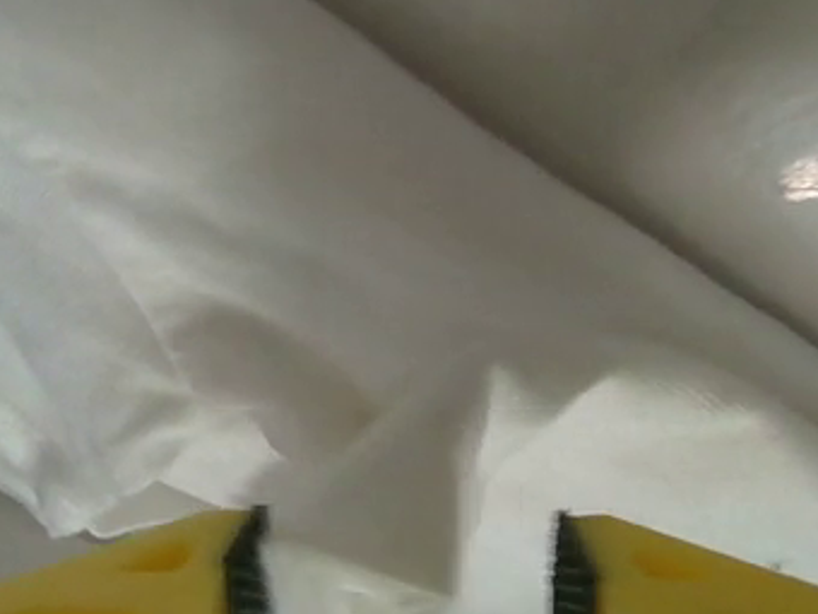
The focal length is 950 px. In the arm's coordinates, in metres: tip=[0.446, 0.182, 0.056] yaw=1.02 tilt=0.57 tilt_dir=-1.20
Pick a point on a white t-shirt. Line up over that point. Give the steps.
White t-shirt: pixel (116, 193)
Spot straight below the gripper: (513, 293)
Error right in the picture ~ -0.053 m
Error up in the picture ~ 0.000 m
Picture right, in the arm's axes = (cos(yaw), sin(yaw)) = (cos(1.02), sin(1.02)) = (0.523, 0.852)
Picture up, in the arm's axes = (-sin(yaw), cos(yaw)) = (-0.852, 0.523)
Move = error right * picture right + error up * picture up = -0.053 * (0.523, 0.852) + 0.000 * (-0.852, 0.523) = (-0.028, -0.045) m
Target = tip + move = (0.446, 0.182) + (-0.028, -0.045) = (0.418, 0.137) m
Distance to move = sqrt((-0.028)**2 + (-0.045)**2) = 0.053 m
Lined up before the move (within 0.02 m)? 0.053 >= 0.02, so no
